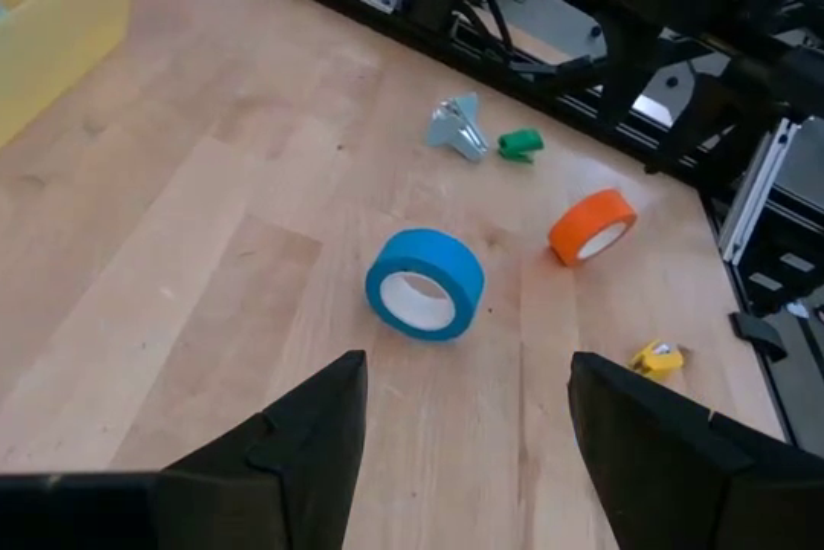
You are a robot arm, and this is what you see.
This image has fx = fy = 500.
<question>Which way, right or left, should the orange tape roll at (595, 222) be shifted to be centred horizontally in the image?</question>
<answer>left</answer>
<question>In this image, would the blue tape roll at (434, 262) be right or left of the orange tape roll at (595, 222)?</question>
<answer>left</answer>
